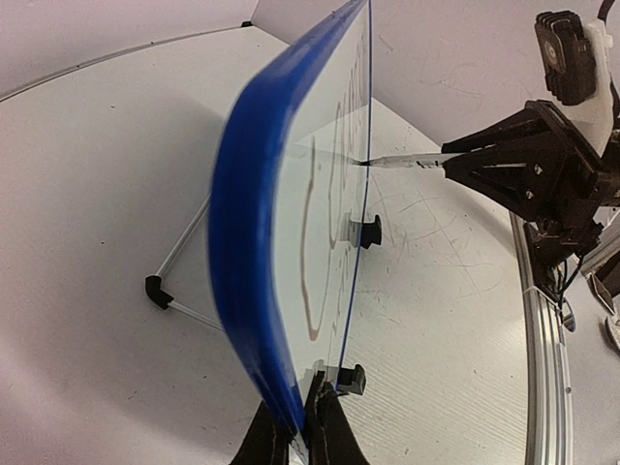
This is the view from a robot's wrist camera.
**Question:** Which one's further back, the point at <66, 70> or the point at <149, 183>?
**Answer:** The point at <66, 70>

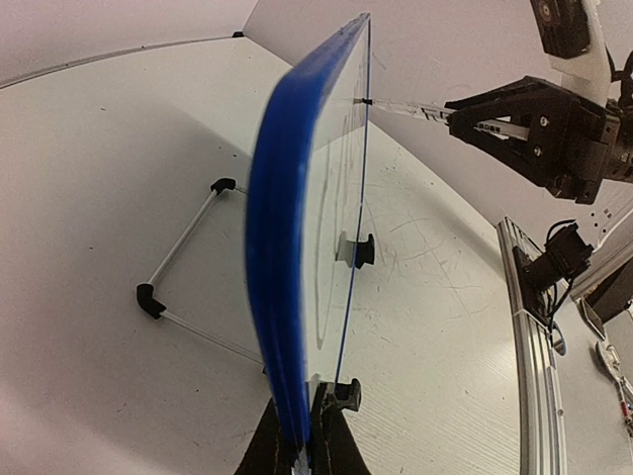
**Question:** Which one's further back, the point at <378, 274> or the point at <125, 228>?
**Answer:** The point at <378, 274>

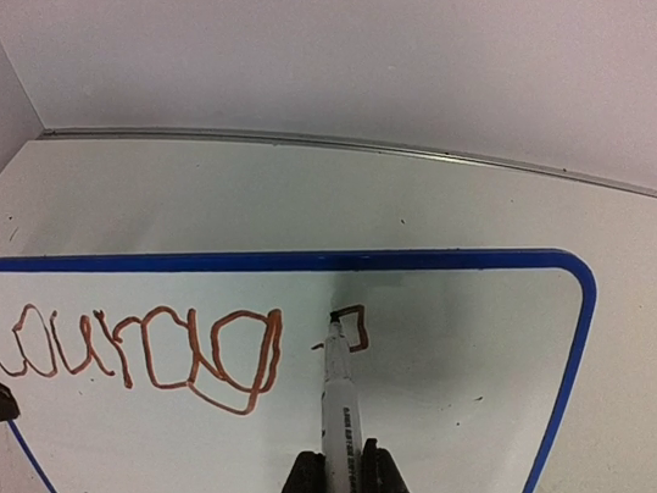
**Question:** Which one's further back, the point at <640, 424> or the point at <525, 463>?
**Answer:** The point at <640, 424>

